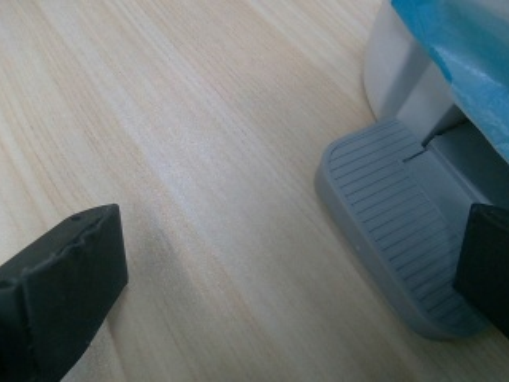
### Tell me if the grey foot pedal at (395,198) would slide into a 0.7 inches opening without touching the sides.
No.

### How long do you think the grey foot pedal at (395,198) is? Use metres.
0.064 metres.

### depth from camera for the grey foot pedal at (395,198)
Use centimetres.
10.5 centimetres.

